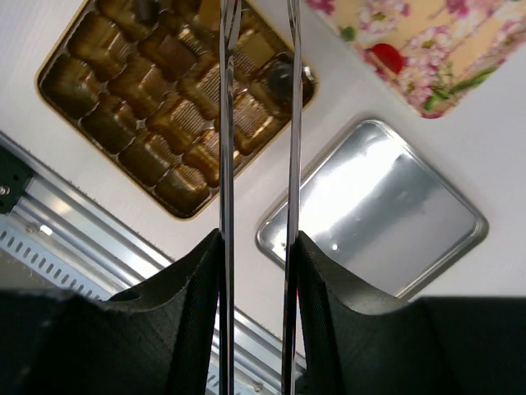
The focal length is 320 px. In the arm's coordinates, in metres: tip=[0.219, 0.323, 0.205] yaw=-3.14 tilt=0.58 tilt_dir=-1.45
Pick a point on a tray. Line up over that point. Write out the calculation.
Tray: at (384, 216)
Spot straight below the gripper: (275, 160)
Gap right in the image ~ 0.117 m
Gap up in the image ~ -0.057 m
Image right, in the arm's axes = (cos(yaw), sin(yaw)) = (cos(-3.14), sin(-3.14)) = (-1.000, -0.002)
Image up, in the arm's axes = (-sin(yaw), cos(yaw)) = (0.002, -1.000)
Move = gap right * image right + gap up * image up = 0.117 * (-1.000, -0.002) + (-0.057) * (0.002, -1.000) = (-0.117, 0.057) m
New position = tip + move = (0.219, 0.323) + (-0.117, 0.057) = (0.102, 0.380) m
Length of the move = sqrt((-0.117)**2 + 0.057**2) = 0.130 m
Lined up before moving (within 0.02 m)? 0.130 >= 0.02, so no
